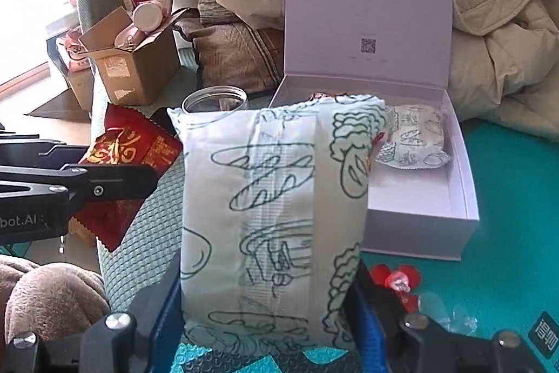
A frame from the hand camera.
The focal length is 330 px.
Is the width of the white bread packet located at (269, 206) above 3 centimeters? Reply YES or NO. YES
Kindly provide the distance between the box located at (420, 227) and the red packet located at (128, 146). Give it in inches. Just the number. 9.1
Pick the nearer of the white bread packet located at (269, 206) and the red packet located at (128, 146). white bread packet
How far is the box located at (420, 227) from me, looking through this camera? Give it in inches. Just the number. 10.1
